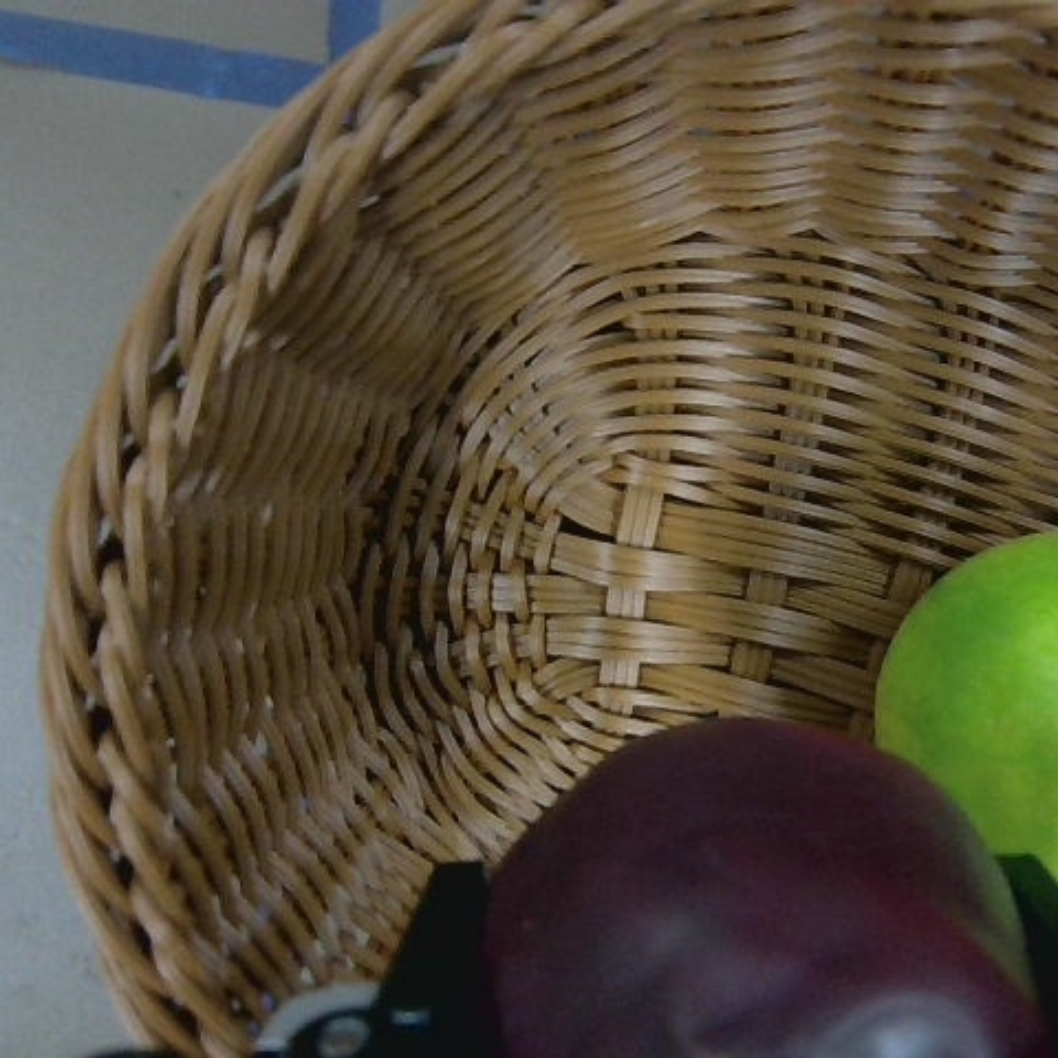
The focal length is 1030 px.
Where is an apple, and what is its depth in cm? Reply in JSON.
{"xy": [752, 887], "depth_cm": 12.2}
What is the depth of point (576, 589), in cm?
22.2
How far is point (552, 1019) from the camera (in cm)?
12.3
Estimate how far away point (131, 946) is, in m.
0.157
